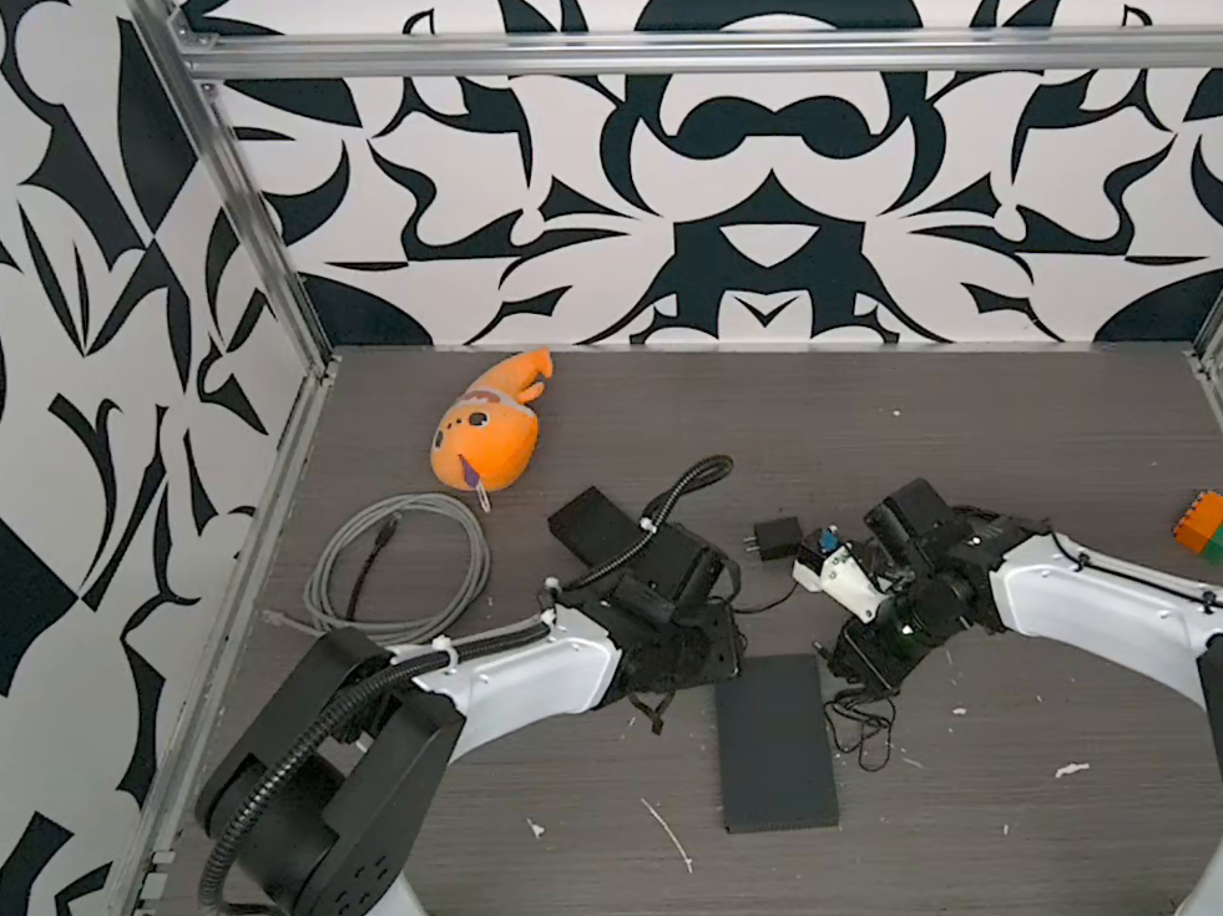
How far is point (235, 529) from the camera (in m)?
1.111
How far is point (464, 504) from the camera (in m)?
1.055
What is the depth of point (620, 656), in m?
0.653
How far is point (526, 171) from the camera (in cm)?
109.3
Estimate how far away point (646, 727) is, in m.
0.773
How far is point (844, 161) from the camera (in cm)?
108.5
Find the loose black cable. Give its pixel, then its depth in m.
(390, 521), 1.052 m
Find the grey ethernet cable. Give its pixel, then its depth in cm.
(403, 568), 102.7 cm
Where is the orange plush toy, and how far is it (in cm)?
(485, 445), 103.5 cm
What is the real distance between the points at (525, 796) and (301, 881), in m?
0.445
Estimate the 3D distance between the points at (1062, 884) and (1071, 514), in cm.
39.9
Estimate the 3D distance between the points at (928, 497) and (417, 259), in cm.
74.4
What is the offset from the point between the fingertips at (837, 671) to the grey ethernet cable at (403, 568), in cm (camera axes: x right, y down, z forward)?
-45.8, -8.4, 11.4
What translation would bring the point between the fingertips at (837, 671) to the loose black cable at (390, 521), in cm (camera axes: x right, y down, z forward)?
-48.1, -13.3, 14.0
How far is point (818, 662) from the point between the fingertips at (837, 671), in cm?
2.0
